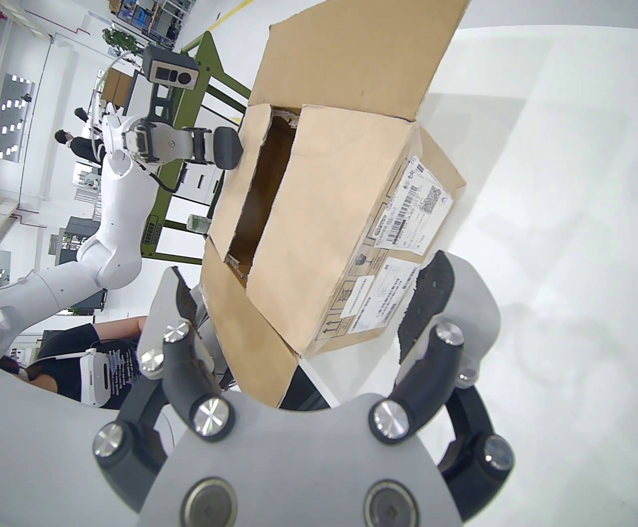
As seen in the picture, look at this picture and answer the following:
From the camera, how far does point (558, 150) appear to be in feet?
0.720

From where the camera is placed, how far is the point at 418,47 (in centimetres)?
17.1

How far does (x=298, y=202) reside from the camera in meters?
0.253

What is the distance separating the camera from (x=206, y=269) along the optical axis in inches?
16.94

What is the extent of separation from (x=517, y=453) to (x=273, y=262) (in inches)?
13.10

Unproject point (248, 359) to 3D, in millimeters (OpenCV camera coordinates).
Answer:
(-78, 135, 303)

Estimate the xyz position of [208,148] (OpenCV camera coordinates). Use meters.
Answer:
(-0.148, -0.155, 0.343)

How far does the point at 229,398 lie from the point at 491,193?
0.330m

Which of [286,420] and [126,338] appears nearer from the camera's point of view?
[286,420]

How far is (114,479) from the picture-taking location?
5.1 centimetres

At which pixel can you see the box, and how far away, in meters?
[328, 198], 0.226 meters

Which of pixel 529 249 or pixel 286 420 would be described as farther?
pixel 529 249

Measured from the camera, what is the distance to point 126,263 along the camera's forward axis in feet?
1.727

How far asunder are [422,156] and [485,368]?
0.241 m

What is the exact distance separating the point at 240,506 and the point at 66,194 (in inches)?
263.90

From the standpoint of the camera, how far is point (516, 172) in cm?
24.7

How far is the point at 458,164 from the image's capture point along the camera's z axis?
0.294 meters

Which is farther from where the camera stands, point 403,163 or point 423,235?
point 423,235
